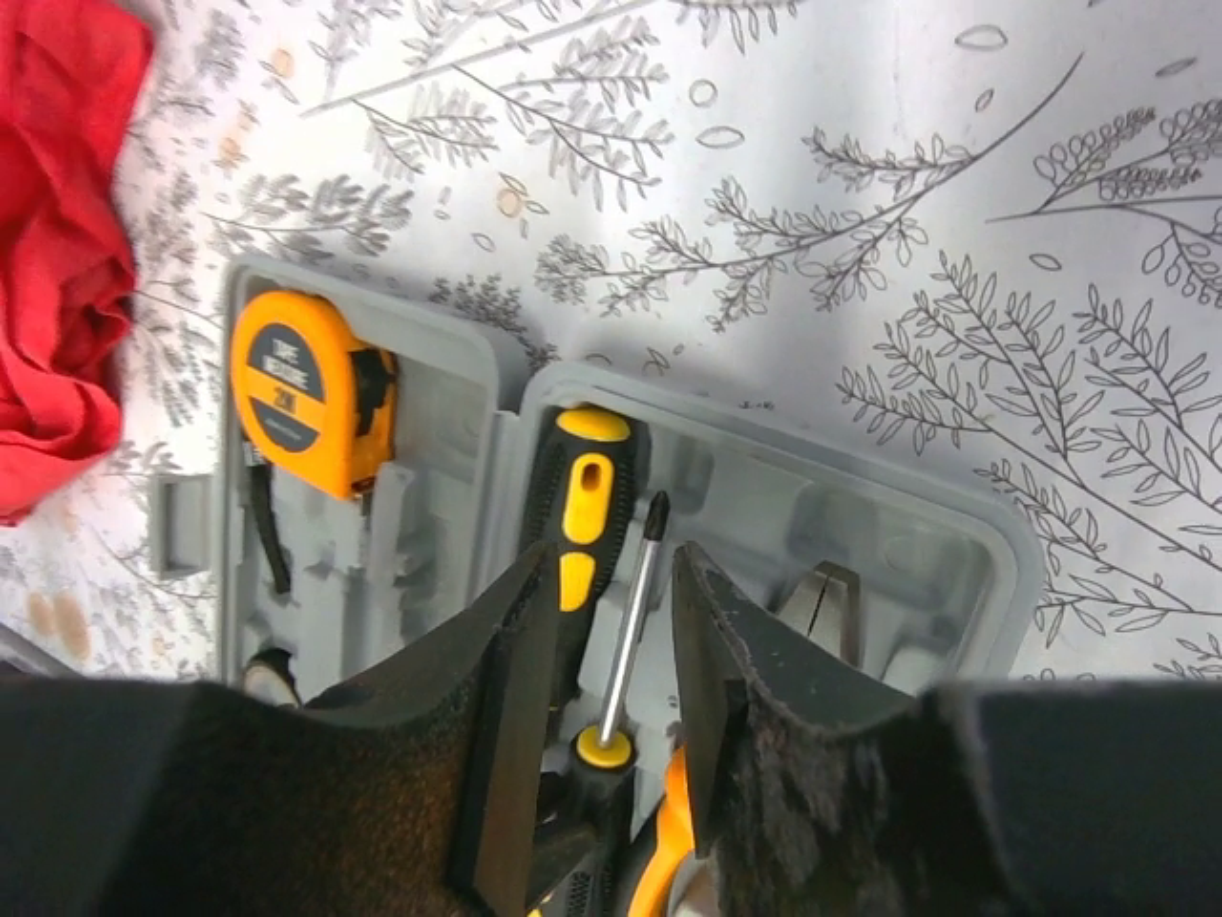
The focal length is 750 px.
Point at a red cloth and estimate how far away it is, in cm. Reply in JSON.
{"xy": [58, 249], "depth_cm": 28.9}
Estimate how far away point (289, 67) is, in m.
0.242
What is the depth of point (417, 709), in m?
0.069
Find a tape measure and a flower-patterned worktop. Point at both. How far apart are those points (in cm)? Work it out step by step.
Tape measure: pixel (296, 392), depth ≈ 22.7 cm
Flower-patterned worktop: pixel (860, 230), depth ≈ 16.0 cm
Difference across the image ≈ 15.2 cm
Depth difference = 22.7 − 16.0 = 6.7 cm
Straight-line distance = √(difference across the image² + depth difference²) = √(15.2² + 6.7²) = 16.6 cm
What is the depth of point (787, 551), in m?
0.182
